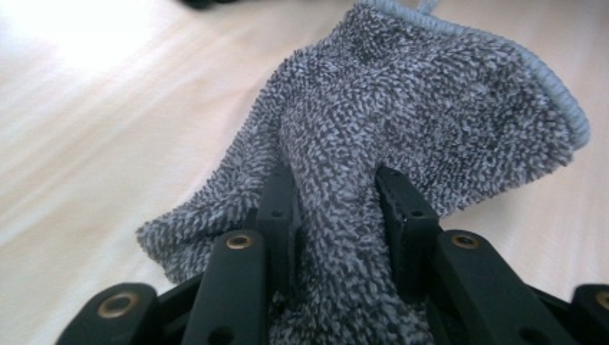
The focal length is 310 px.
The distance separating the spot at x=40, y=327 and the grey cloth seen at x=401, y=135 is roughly 13.0 cm.
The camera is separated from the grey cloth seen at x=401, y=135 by 9.7 cm.
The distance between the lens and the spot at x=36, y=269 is 10.5 cm.
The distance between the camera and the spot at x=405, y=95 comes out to 9.6 cm.
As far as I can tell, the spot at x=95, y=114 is 13.0 cm from the camera.
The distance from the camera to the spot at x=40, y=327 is 9.9 cm.
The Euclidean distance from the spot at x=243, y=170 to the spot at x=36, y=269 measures 7.8 cm.
